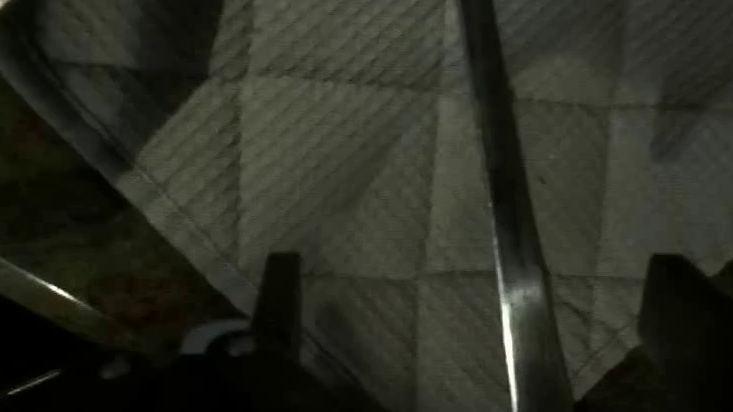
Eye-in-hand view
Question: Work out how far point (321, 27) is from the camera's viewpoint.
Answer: Depth: 19 centimeters.

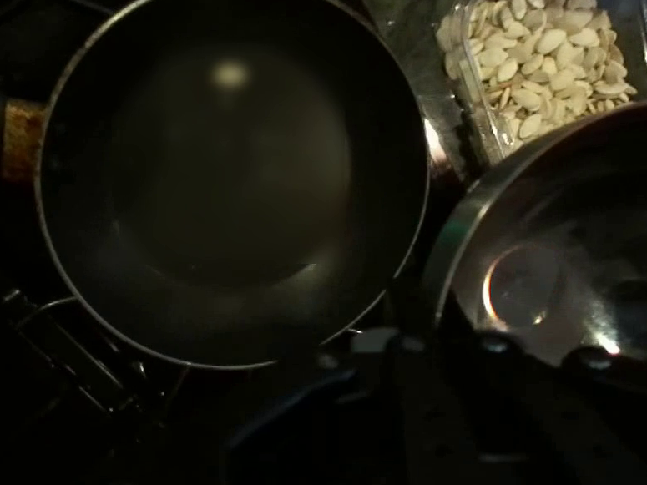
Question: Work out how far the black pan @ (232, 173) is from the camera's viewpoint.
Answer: Depth: 35 centimeters.

